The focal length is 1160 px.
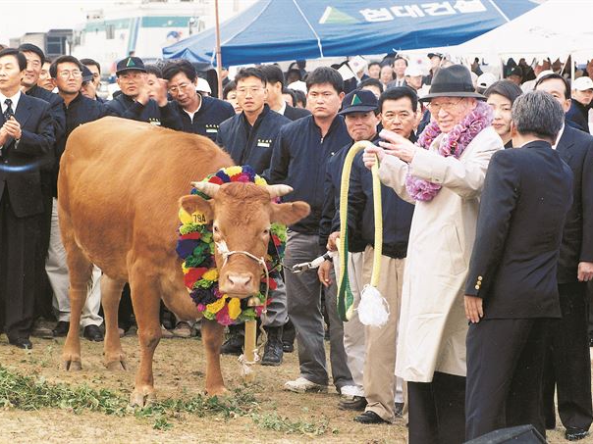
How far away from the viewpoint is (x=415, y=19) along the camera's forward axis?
22805 mm

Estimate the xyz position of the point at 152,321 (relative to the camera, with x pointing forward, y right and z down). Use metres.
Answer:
(8.56, -1.07, 0.74)

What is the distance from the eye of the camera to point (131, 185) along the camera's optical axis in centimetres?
898

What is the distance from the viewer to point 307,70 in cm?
2730

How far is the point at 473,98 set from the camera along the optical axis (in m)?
6.53

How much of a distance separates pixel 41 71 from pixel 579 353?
7.23 meters

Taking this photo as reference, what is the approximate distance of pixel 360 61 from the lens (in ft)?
75.9

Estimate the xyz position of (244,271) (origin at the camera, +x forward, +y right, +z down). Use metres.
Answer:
(7.60, -0.34, 0.32)

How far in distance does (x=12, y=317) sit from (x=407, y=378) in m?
5.17

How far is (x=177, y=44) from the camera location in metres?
24.7

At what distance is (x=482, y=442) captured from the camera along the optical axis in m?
4.36

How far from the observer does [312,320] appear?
9204 mm

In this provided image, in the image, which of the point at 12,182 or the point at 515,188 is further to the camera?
the point at 12,182

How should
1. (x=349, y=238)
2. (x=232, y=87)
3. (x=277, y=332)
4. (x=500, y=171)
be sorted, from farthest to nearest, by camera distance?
(x=232, y=87)
(x=277, y=332)
(x=349, y=238)
(x=500, y=171)

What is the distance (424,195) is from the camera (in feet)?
21.2

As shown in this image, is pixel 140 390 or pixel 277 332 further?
pixel 277 332

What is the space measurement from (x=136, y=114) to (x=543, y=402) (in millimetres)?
5316

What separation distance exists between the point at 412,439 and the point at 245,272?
65.5 inches

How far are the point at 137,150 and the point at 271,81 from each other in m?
2.97

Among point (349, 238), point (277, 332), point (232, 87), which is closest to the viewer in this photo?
point (349, 238)

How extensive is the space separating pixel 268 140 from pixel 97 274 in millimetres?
2708

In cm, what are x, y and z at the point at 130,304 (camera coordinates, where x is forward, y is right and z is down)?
(1160, -167, 83)

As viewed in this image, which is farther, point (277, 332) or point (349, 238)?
point (277, 332)
